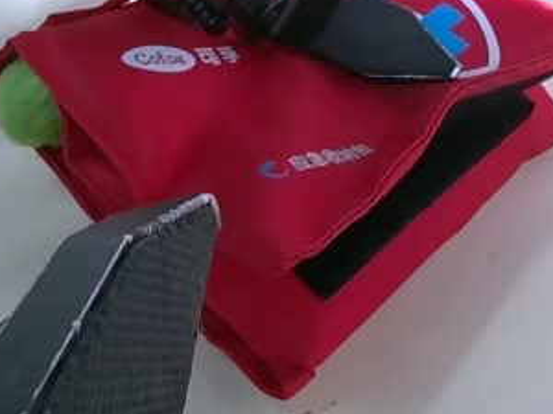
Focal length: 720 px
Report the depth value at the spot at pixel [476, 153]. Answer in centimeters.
24.8 cm.
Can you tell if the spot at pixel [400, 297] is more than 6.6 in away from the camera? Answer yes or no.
Yes.
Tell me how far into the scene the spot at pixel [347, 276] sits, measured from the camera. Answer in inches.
8.4 in.
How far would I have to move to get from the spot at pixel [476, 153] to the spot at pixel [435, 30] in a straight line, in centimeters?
4.6 cm.
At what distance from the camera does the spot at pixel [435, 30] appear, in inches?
9.8 in.
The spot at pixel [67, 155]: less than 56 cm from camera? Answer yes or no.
Yes.
